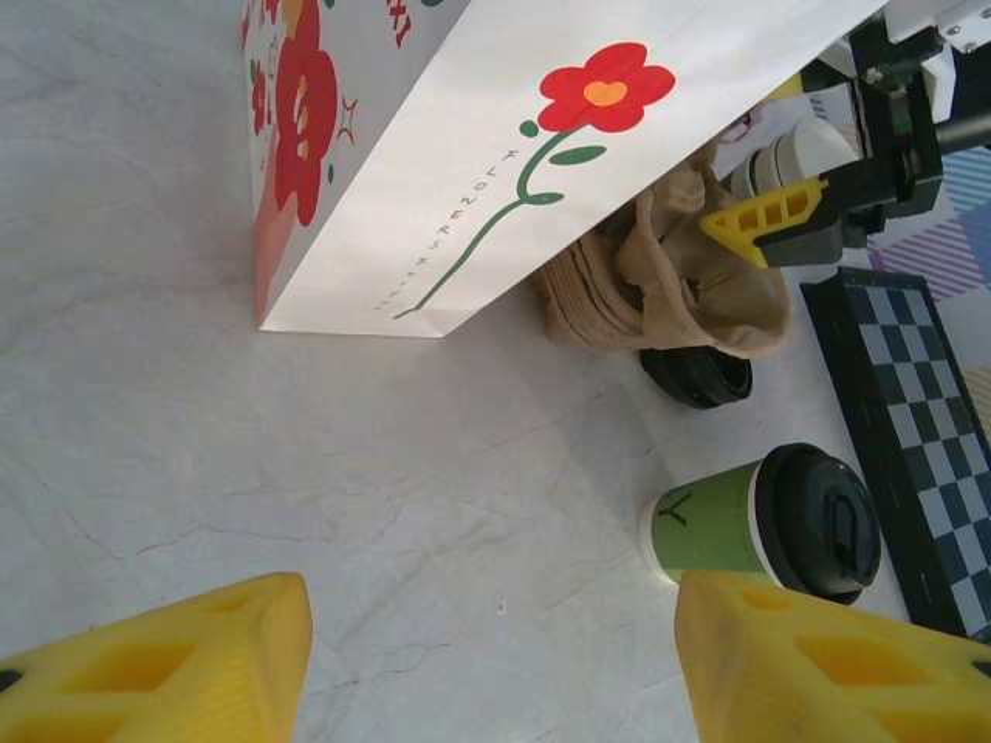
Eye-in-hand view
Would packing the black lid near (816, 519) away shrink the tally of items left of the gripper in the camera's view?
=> No
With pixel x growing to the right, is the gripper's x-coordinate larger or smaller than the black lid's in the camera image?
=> Smaller
